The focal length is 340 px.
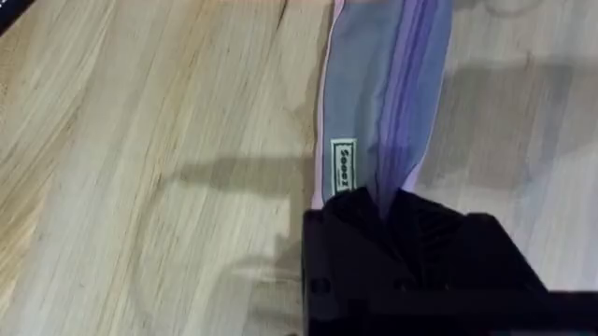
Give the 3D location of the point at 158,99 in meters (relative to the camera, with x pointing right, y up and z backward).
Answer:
(-0.114, 0.060, -0.282)

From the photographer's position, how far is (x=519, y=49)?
0.942 ft

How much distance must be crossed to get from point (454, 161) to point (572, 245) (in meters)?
0.115

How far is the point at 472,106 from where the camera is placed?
0.926 ft

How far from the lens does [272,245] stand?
272mm

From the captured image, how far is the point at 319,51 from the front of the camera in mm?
285

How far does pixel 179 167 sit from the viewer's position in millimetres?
277

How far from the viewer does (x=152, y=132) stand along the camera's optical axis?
0.916 feet

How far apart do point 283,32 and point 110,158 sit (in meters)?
0.177

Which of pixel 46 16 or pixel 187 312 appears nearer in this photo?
pixel 187 312

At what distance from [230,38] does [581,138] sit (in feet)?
0.996

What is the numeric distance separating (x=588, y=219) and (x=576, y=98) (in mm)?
101

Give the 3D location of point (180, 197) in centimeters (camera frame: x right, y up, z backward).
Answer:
(-9.3, -2.1, -27.5)

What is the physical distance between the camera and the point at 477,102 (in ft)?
0.927

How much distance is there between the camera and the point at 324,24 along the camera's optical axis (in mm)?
288

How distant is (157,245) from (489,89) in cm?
30.1

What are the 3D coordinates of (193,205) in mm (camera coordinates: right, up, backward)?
(-83, -28, -274)

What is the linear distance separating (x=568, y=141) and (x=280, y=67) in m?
0.246

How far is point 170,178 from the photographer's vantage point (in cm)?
27.6
